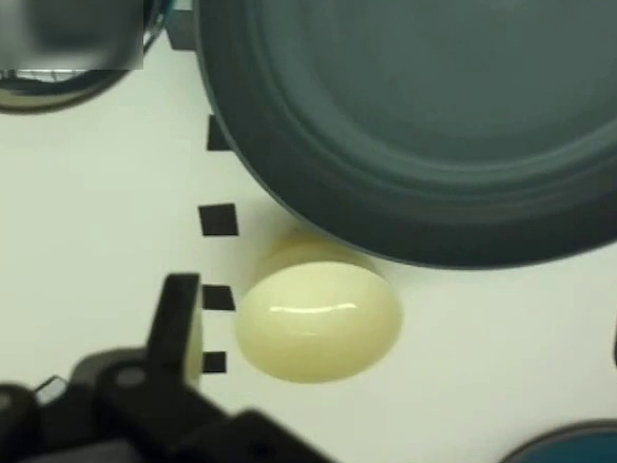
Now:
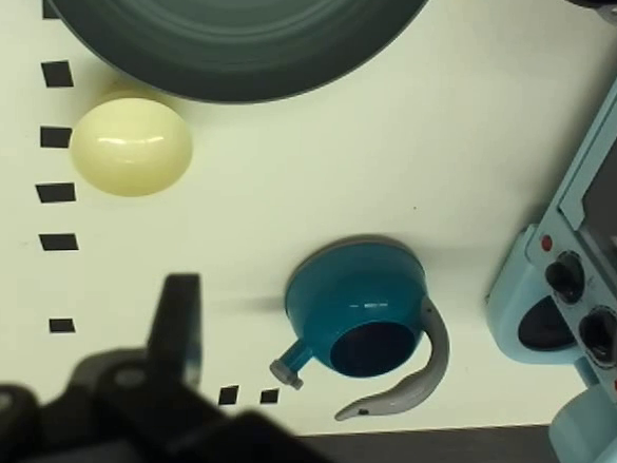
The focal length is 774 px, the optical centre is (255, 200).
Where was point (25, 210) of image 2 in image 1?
hidden
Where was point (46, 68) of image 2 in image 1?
[206, 212]
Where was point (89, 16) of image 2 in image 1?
[274, 150]
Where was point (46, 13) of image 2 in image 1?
[214, 143]
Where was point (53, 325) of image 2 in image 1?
out of view
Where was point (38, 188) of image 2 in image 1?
hidden
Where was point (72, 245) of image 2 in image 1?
hidden
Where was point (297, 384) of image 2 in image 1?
out of view
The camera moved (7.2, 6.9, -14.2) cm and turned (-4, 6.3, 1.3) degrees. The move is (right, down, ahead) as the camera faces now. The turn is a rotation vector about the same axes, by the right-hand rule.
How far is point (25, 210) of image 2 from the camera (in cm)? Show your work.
Match in image 1: hidden, so can't triangulate
Depth ≈ 58.0 cm
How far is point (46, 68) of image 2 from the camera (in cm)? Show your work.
Match in image 1: (206, 212)
Lens distortion: small
Corrected for the turn = (206, 212) rotated by (4, -6.3, -1.3) degrees = (119, 160)
Disparity in y = 160 − 68 = 92 px
Pixels from centre = 160 − 200 = -40 px
Depth = (focal length × move down − pixels from centre × move ahead) / disparity = (774 × 6.9 − (-40) × (-14.2)) / 92 = (5340.6 − 568) / 92 = 4772.6 / 92 = 51.9 cm
